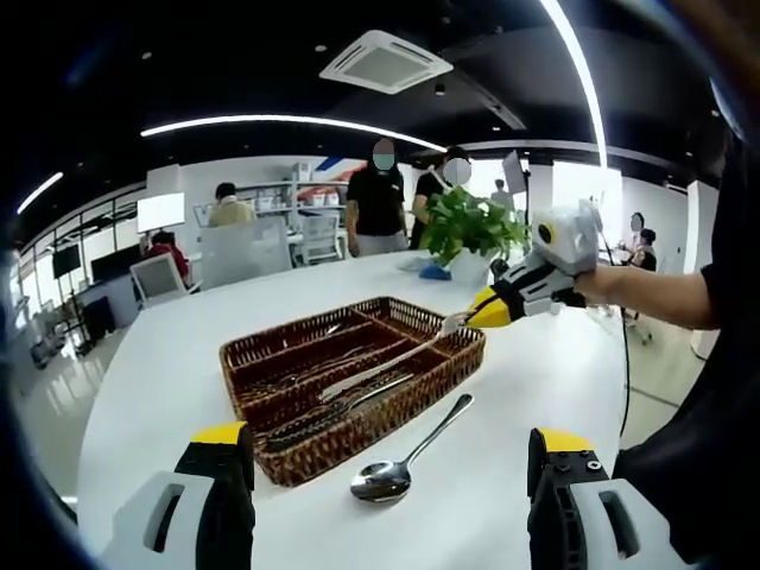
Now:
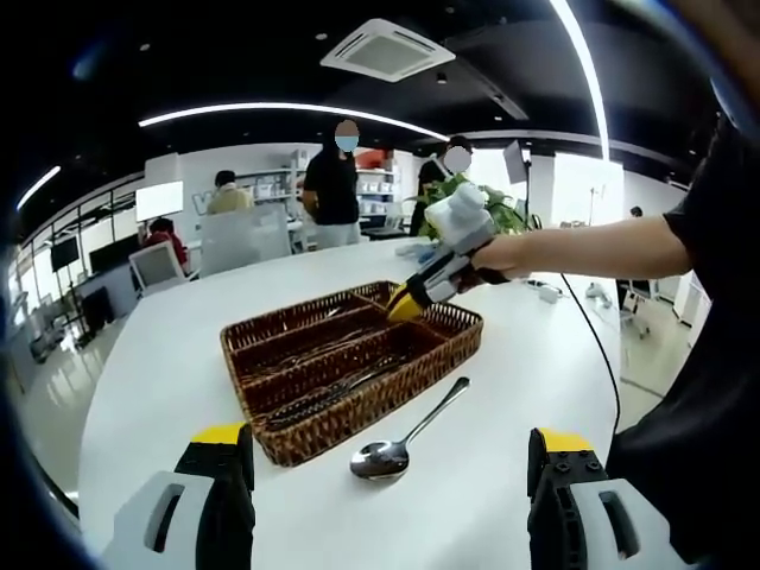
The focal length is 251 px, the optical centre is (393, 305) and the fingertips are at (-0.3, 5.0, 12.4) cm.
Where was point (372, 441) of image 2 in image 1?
[373, 461]
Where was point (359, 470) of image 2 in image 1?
[359, 492]
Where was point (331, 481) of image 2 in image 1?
[332, 502]
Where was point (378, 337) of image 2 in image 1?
[378, 355]
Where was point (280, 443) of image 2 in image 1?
[279, 463]
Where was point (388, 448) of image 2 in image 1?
[390, 468]
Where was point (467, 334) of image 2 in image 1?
[469, 350]
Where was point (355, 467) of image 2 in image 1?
[356, 489]
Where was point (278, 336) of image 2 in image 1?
[277, 354]
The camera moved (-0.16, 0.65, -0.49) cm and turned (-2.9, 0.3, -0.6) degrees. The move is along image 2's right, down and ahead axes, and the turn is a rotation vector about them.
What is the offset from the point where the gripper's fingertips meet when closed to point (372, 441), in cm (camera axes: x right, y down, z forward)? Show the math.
Same point in image 1: (373, 461)
Lens distortion: too large to triangulate
Estimated depth ~ 22.7 cm
Right of the camera ~ -2.2 cm
Down from the camera ~ 13.8 cm
From the fingertips = (right, down, depth) - fingertips = (-2.2, 13.8, 22.7) - (-0.3, 5.0, 12.4) = (-1.9, 8.8, 10.3) cm
Would the fingertips close on that exact spot? no
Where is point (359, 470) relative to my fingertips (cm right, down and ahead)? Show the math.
Same point in image 1: (359, 492)
Lens distortion: too large to triangulate
Estimated depth ~ 17.2 cm
Right of the camera ~ -2.8 cm
Down from the camera ~ 13.6 cm
From the fingertips = (right, down, depth) - fingertips = (-2.8, 13.6, 17.2) - (-0.3, 5.0, 12.4) = (-2.5, 8.6, 4.8) cm
Would the fingertips close on that exact spot? no
